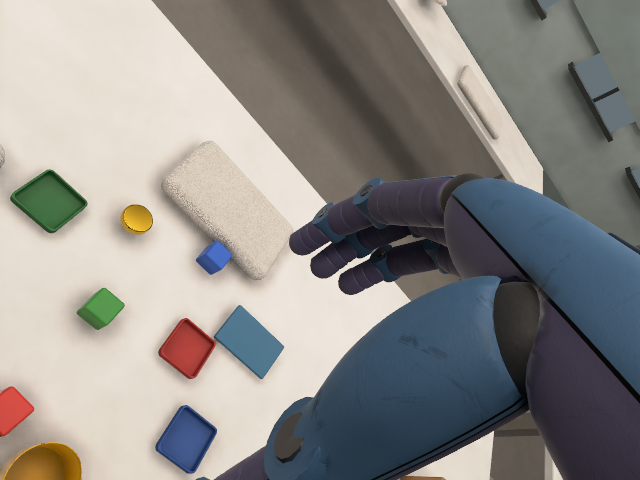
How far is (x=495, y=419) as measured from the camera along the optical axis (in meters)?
0.08

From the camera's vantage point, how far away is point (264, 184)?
3.918 feet

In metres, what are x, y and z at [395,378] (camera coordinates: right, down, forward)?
(0.015, 0.027, 0.086)

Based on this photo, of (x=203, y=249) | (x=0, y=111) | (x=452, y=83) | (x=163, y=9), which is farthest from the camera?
(x=452, y=83)

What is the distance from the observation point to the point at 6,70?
0.82 metres

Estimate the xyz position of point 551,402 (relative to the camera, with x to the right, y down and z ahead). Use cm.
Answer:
(3.6, 2.6, 7.0)

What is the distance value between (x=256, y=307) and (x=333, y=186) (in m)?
1.88

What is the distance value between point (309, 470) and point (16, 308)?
2.588 ft

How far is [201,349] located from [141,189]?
1.175ft

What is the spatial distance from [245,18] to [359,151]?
3.739ft

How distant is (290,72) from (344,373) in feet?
9.99

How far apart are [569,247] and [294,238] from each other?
149 millimetres

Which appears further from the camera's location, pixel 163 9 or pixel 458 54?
pixel 458 54

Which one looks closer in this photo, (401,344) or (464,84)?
(401,344)

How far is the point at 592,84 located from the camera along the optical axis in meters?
4.81

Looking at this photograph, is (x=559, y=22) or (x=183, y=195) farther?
(x=559, y=22)

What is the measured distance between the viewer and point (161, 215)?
0.95 m

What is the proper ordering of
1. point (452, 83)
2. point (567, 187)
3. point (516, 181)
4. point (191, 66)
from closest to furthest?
1. point (191, 66)
2. point (452, 83)
3. point (516, 181)
4. point (567, 187)

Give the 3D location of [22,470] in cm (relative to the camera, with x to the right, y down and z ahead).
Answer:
(-43.7, 33.8, 65.0)

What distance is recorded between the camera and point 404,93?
159.20 inches

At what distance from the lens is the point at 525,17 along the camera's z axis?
4.68 metres

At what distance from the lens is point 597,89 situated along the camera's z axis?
4823 mm

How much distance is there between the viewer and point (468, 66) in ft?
9.12
